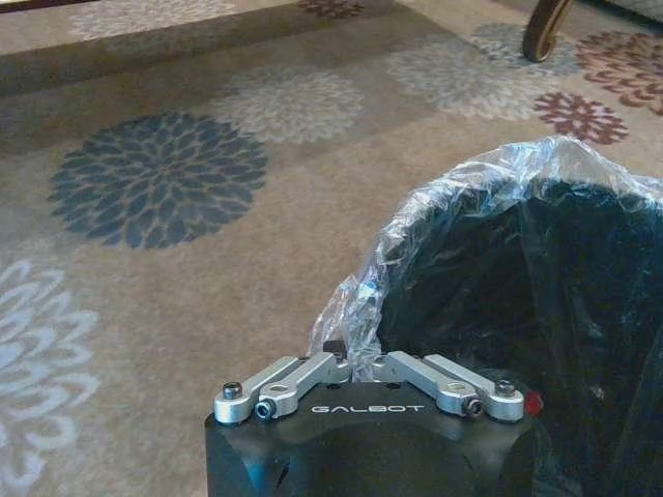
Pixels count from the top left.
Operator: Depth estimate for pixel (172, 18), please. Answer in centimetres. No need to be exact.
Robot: Depth: 116 centimetres.
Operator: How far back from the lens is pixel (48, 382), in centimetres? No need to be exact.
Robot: Estimated at 50 centimetres.
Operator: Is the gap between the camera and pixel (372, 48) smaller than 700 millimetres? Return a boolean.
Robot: False
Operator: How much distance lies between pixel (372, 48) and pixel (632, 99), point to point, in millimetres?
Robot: My estimate is 686 millimetres.
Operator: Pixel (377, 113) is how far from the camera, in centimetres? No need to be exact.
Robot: It's 92 centimetres away.
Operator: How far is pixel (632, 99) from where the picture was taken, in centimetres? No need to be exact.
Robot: Its depth is about 104 centimetres.
